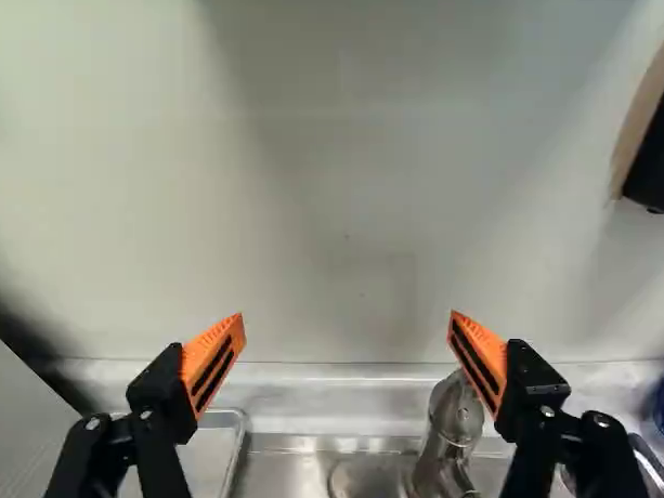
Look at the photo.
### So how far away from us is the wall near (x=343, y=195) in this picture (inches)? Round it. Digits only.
9

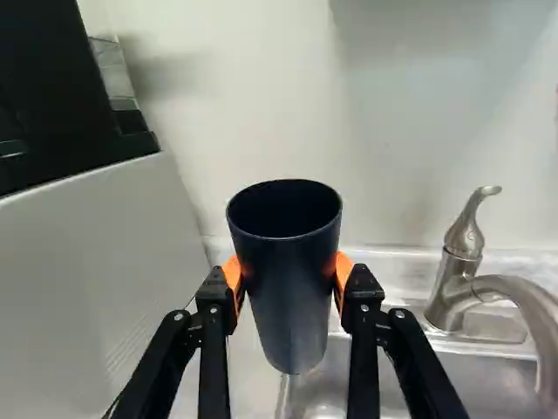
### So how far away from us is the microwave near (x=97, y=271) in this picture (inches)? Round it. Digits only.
10

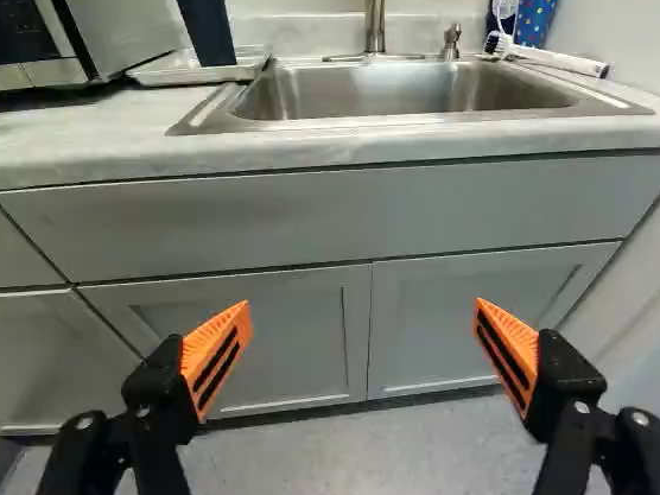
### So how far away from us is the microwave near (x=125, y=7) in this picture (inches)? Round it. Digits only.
22

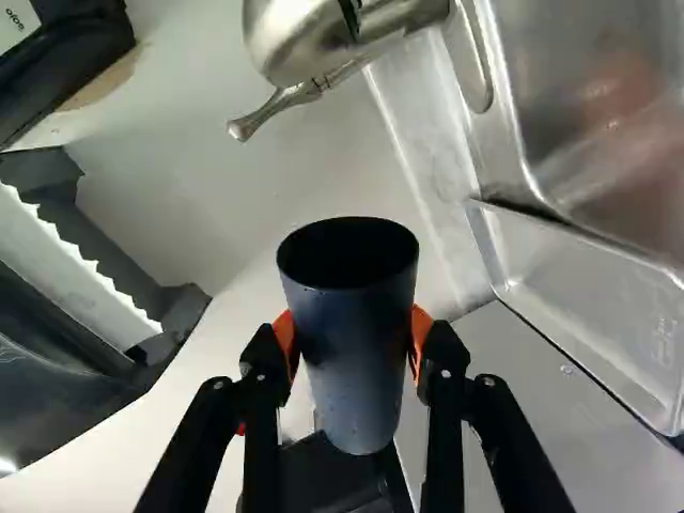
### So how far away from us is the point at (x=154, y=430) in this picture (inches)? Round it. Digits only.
25

